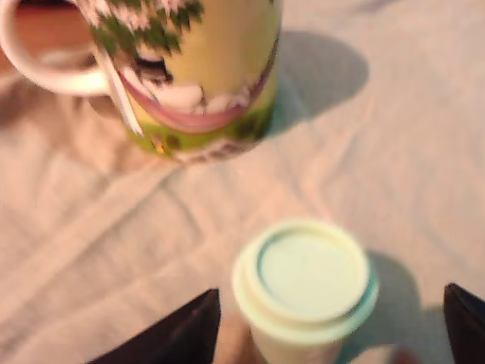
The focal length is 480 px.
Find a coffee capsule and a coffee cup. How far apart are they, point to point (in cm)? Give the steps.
Coffee capsule: pixel (305, 298), depth ≈ 11.1 cm
Coffee cup: pixel (186, 43), depth ≈ 16.5 cm
Difference in the image plane ≈ 8.7 cm
Depth difference = 16.5 − 11.1 = 5.4 cm
Total distance = √(difference in the image plane² + depth difference²) = √(8.7² + 5.4²) = 10.2 cm
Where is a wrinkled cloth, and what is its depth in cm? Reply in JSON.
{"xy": [477, 149], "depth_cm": 22.5}
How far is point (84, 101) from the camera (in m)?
0.22
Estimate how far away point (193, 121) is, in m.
0.19
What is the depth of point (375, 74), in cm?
26.8
